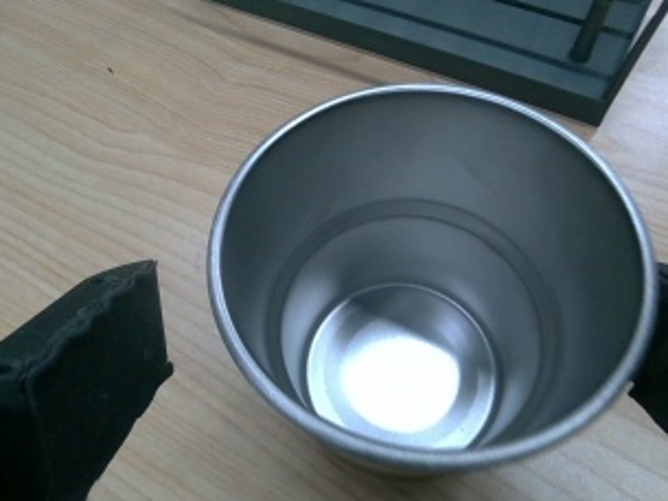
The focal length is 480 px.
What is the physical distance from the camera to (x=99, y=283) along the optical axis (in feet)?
0.255

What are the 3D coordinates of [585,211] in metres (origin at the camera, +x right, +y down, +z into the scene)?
(0.051, -0.008, 0.094)

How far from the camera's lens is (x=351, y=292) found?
14.8cm

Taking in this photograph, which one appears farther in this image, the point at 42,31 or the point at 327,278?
the point at 42,31

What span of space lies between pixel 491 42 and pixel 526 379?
16.0 cm

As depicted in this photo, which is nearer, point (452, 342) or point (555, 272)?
point (555, 272)

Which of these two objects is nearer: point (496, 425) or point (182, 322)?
point (496, 425)

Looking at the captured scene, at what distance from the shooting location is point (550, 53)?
0.672 ft

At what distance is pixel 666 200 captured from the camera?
0.183m

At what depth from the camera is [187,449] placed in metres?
0.149

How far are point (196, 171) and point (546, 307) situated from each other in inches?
6.07

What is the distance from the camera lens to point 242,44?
0.251m

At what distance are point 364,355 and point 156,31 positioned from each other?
21.9 centimetres

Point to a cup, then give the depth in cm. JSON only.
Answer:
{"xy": [423, 303], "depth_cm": 14.7}

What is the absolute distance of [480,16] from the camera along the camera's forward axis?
218mm

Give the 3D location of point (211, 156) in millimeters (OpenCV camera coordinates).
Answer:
(-54, -42, 212)

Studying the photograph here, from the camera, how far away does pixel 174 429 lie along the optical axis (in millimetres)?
153

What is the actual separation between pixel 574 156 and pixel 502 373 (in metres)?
0.066
